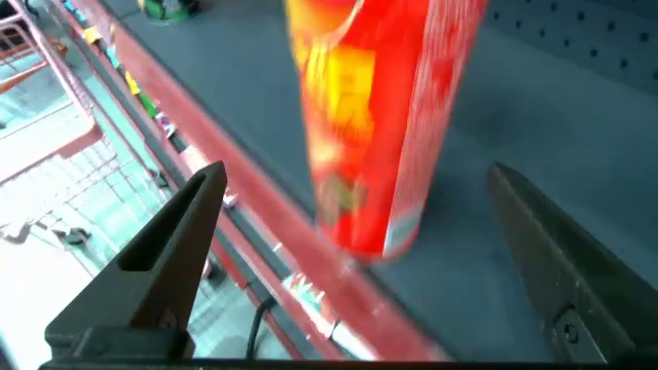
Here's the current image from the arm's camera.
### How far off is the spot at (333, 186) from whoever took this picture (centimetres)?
16.2 centimetres

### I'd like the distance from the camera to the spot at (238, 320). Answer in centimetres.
108.1 centimetres

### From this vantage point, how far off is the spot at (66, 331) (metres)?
0.064 metres

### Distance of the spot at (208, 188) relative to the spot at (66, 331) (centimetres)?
5.3 centimetres

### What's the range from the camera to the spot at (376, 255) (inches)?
7.7 inches

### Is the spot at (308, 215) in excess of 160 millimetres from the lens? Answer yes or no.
yes

